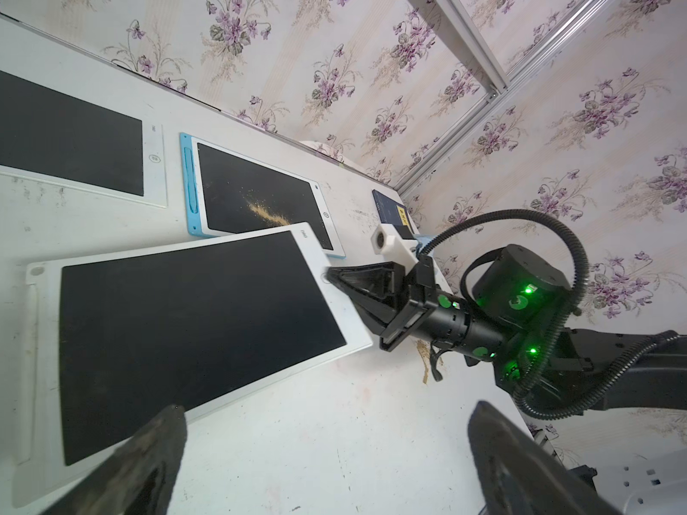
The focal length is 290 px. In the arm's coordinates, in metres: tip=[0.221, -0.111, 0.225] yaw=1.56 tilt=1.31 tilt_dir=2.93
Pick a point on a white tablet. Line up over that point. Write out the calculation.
White tablet: at (186, 324)
Where the gripper would land: (155, 495)
Error right in the picture ≈ -0.028 m (measured in the arm's xy plane; from this camera angle, the point appears right of the landing spot)
Error up in the picture ≈ 0.105 m
Picture right, in the arm's axes = (cos(yaw), sin(yaw)) = (cos(1.56), sin(1.56)) = (0.011, 1.000)
Picture up, in the arm's axes = (-sin(yaw), cos(yaw)) = (-1.000, 0.011)
Move = error right × picture right + error up × picture up = -0.028 × (0.011, 1.000) + 0.105 × (-1.000, 0.011) = (-0.105, -0.027) m
New position = tip + move = (0.221, -0.111) + (-0.105, -0.027) = (0.116, -0.138) m
Distance to move = √((-0.105)² + (-0.027)²) = 0.108 m
Lined up to begin with (within 0.02 m)? 0.108 ≥ 0.02, so no
